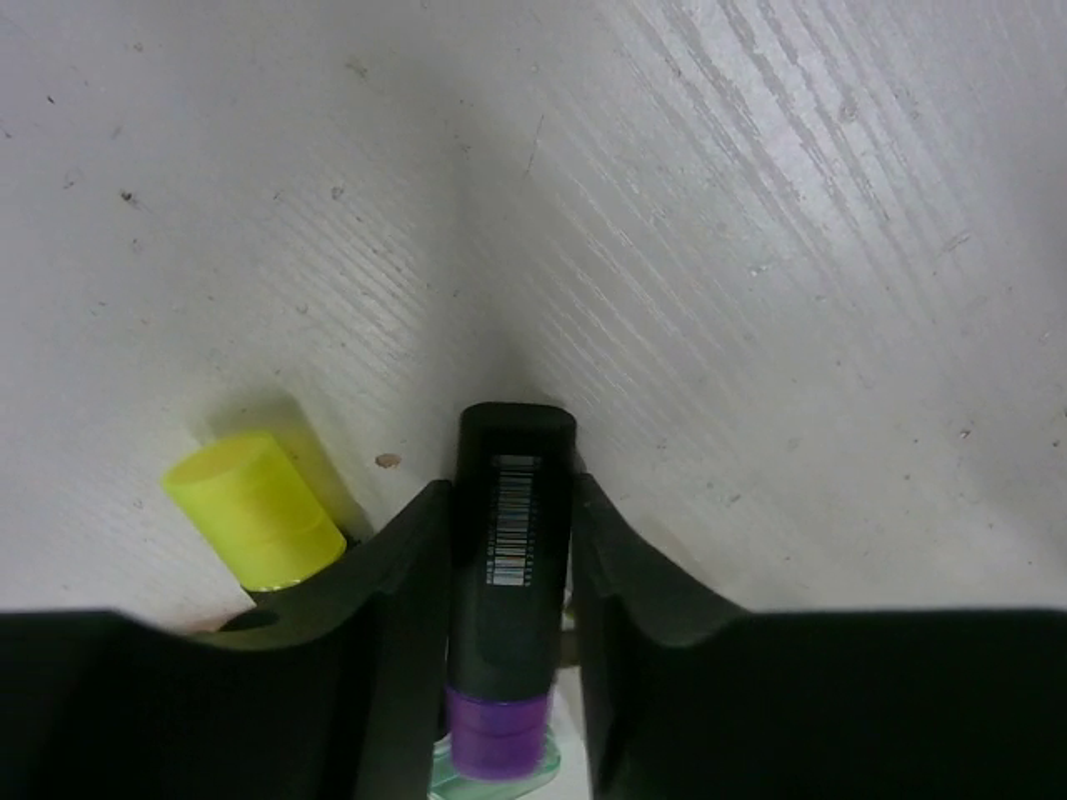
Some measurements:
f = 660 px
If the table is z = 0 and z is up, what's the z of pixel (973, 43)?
0.0cm
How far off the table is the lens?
11.7cm
